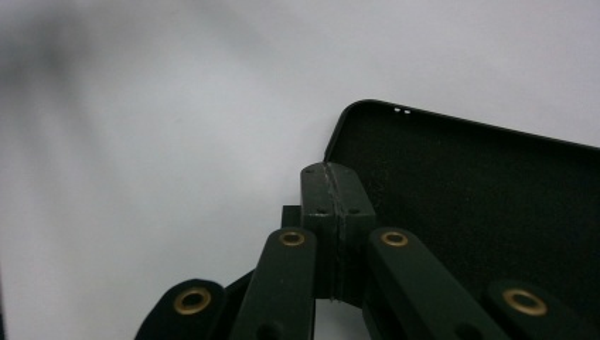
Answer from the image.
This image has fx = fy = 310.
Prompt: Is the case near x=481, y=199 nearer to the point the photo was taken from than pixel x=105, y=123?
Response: Yep.

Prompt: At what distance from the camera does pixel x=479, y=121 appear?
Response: Pixel x=479, y=121 is at a depth of 128 mm.

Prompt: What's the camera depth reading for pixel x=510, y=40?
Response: Looking through the camera, pixel x=510, y=40 is about 150 mm away.

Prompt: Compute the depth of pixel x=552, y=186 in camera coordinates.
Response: The z-distance from the camera to pixel x=552, y=186 is 101 mm.

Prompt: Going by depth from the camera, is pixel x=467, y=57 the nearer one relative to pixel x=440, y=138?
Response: Nope.

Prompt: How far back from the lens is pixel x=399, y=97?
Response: Seen from the camera, pixel x=399, y=97 lies at a depth of 139 mm.

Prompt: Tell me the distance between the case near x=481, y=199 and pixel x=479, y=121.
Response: The estimated distance from pixel x=479, y=121 to the case near x=481, y=199 is 43 mm.

